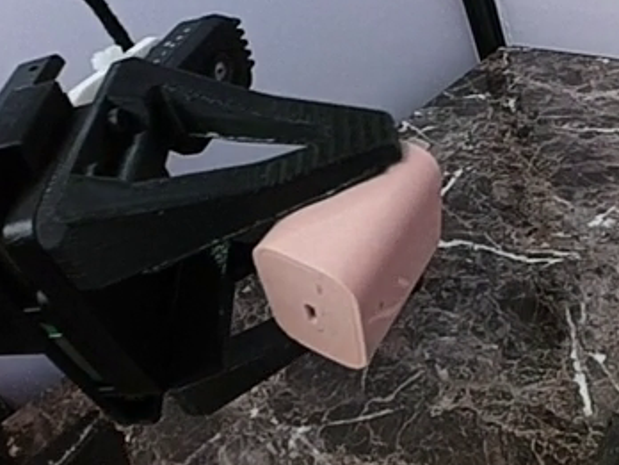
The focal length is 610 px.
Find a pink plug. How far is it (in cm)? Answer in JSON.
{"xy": [344, 262], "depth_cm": 12.5}
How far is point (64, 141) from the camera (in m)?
0.14
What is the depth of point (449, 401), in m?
0.35
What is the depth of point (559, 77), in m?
0.64
